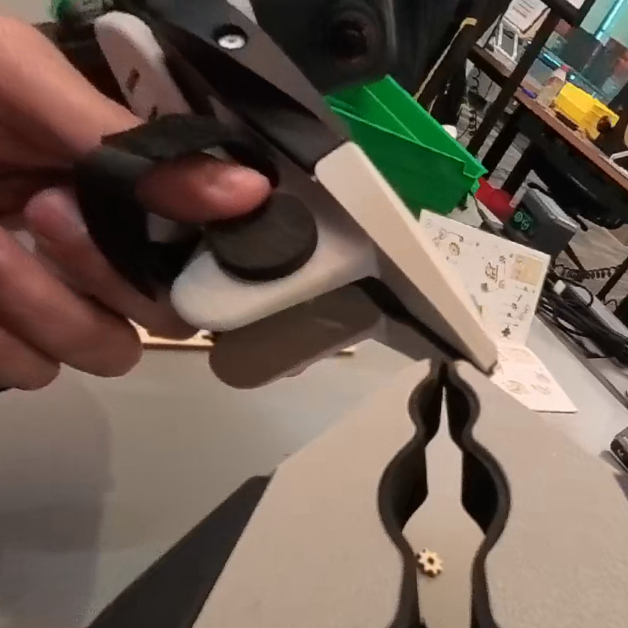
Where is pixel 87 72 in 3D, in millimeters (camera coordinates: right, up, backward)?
(-64, 70, -219)

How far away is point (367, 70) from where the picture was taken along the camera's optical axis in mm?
256

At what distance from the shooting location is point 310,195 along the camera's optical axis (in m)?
0.160

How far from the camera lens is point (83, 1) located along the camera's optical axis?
22.7cm

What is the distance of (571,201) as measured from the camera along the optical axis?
3069mm

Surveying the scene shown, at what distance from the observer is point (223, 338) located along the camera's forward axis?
182 mm

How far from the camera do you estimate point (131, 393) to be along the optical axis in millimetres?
297

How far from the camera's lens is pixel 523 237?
2.298ft

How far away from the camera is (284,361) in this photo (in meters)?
0.173

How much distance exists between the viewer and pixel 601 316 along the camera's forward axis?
0.689m
